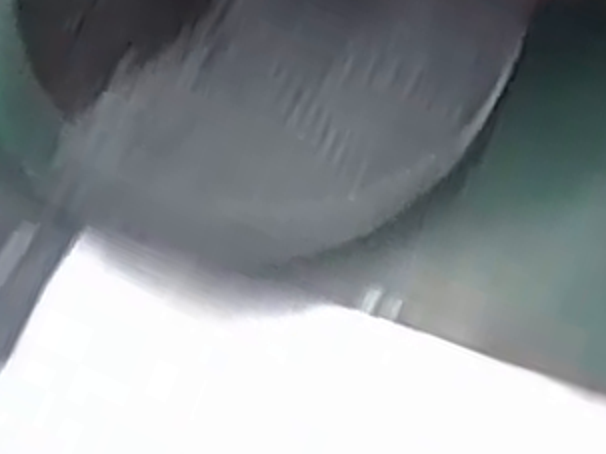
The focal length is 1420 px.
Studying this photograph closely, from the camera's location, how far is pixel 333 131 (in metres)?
0.308

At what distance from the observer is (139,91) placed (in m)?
0.317

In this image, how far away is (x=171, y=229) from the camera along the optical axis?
0.955ft

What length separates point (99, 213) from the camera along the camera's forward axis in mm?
294

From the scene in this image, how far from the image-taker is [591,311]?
34.0 centimetres

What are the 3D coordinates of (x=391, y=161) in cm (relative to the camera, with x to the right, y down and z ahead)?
(1.8, -1.4, 29.9)

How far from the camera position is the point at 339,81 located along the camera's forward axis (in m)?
0.315

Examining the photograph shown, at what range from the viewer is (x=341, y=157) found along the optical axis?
0.995 feet

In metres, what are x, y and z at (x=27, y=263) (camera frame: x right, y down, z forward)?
(-0.054, 0.007, 0.278)

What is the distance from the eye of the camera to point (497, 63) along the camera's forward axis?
12.13 inches

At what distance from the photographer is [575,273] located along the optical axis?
0.341 metres
